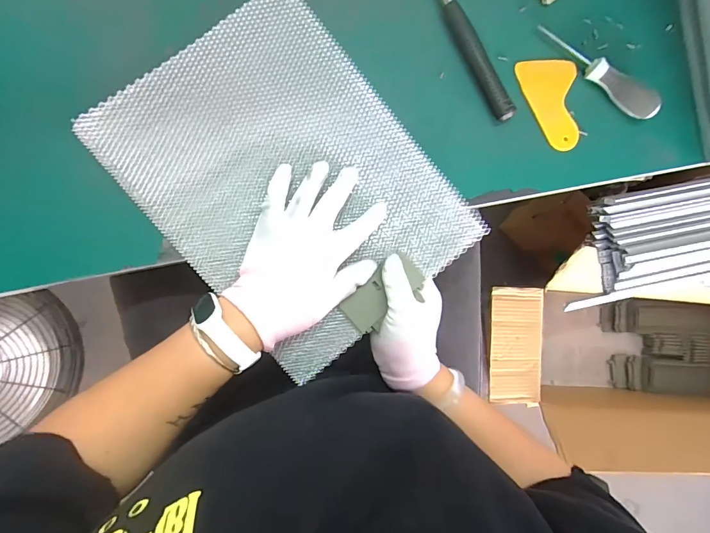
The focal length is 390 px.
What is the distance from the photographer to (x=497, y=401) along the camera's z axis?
777 mm

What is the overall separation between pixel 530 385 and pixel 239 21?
804mm

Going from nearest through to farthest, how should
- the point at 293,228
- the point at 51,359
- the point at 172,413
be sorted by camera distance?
the point at 172,413 < the point at 293,228 < the point at 51,359

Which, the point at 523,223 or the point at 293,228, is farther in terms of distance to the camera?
the point at 523,223

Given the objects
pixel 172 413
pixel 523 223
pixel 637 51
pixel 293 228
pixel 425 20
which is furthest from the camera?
pixel 523 223

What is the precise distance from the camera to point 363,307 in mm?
392

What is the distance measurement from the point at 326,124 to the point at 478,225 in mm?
188

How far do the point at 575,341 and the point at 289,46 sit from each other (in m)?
1.00

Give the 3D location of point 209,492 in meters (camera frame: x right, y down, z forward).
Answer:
(-0.081, 0.126, 0.215)

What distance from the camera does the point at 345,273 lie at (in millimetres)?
367

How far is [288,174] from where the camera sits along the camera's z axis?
0.37 meters

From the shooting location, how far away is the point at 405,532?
21.6 cm

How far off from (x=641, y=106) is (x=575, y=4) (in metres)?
0.14

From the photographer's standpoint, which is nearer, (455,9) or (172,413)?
(172,413)

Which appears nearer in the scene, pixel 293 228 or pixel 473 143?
pixel 293 228

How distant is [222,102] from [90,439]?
315 millimetres

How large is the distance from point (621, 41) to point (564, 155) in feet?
0.49

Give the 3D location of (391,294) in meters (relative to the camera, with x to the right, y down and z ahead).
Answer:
(0.035, 0.027, 0.373)

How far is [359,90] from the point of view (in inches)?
15.58

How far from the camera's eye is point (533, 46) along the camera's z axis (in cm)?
42.4

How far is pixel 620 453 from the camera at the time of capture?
3.494ft

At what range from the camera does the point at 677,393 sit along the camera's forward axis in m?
1.01

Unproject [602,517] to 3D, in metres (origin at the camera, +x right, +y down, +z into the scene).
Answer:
(0.173, 0.176, 0.271)
